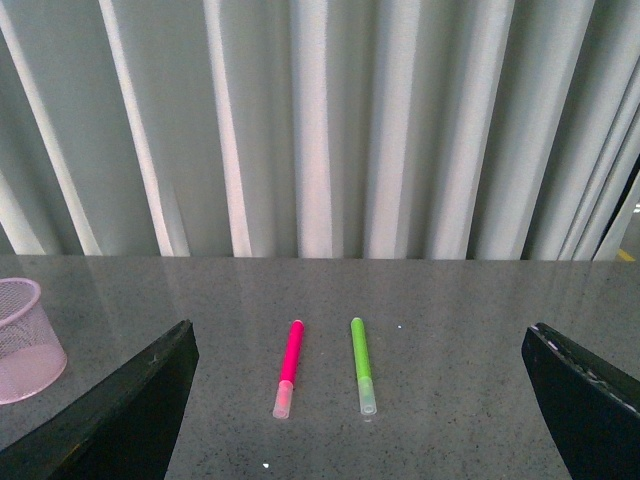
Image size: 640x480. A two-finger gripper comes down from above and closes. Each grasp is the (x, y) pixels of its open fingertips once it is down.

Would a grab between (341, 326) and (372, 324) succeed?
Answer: No

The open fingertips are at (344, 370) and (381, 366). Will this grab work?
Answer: Yes

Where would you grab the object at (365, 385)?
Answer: [[344, 362], [379, 361]]

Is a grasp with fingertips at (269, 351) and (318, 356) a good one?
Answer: Yes

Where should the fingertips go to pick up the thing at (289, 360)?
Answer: [[275, 364], [306, 366]]

